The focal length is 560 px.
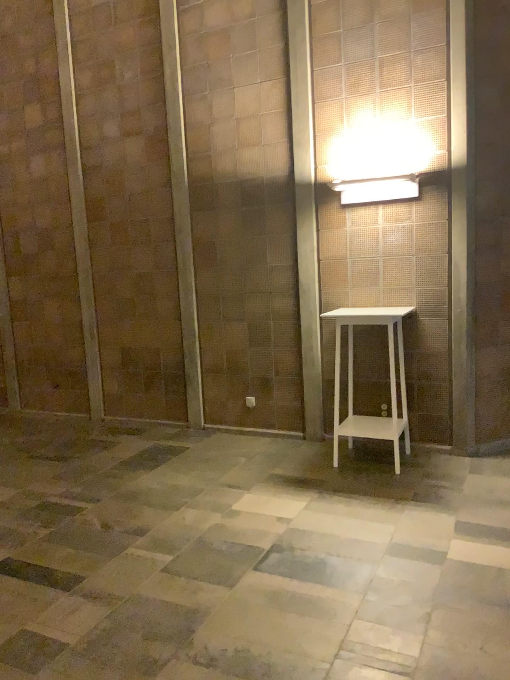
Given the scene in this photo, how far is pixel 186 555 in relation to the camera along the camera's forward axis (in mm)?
3072

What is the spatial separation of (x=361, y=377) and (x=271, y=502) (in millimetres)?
1405

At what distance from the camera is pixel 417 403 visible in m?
4.57

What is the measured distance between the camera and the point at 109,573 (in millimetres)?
2916

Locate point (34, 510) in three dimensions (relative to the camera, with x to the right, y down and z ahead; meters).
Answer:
(-1.45, 1.18, 3.73)

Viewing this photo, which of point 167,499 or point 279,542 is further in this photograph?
point 167,499

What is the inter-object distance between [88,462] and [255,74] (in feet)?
11.6

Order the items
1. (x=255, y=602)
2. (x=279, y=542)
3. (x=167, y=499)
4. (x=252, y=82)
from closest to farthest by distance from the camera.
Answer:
(x=255, y=602), (x=279, y=542), (x=167, y=499), (x=252, y=82)

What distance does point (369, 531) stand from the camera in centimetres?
325

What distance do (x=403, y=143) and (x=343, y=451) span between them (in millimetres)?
2485

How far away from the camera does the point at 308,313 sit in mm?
4828

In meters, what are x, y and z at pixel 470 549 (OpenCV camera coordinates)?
(1.15, 1.16, 3.00)

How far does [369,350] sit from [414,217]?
1103mm

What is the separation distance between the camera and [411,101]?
168 inches

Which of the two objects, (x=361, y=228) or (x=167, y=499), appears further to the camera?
(x=361, y=228)

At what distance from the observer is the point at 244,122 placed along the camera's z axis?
4.90 meters

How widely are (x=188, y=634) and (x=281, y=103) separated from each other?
3985mm

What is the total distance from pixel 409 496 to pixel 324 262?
6.56 feet

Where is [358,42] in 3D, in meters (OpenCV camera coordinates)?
(0.82, -2.26, 4.39)

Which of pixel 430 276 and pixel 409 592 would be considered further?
pixel 430 276

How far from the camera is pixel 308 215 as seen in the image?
15.5ft

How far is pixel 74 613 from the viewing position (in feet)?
8.52

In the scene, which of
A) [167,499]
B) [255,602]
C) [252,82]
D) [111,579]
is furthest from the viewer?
[252,82]
